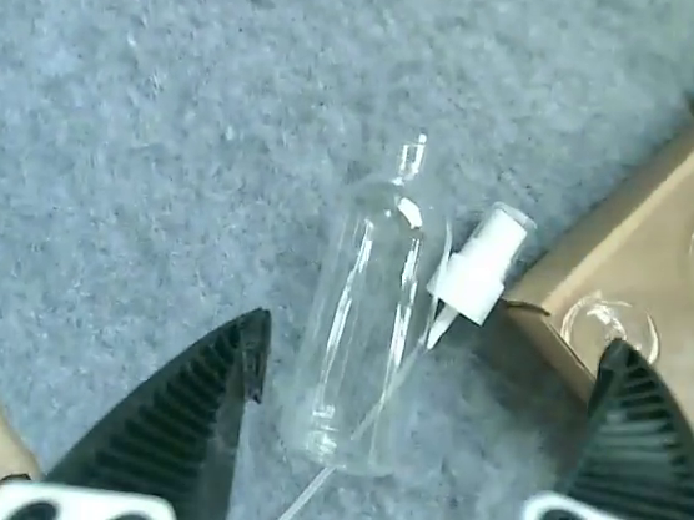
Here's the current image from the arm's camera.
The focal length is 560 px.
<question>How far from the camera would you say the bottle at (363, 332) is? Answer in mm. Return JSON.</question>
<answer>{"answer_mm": 211}</answer>
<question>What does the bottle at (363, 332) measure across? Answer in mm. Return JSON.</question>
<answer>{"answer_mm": 38}</answer>
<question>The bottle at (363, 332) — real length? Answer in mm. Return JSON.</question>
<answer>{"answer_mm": 125}</answer>
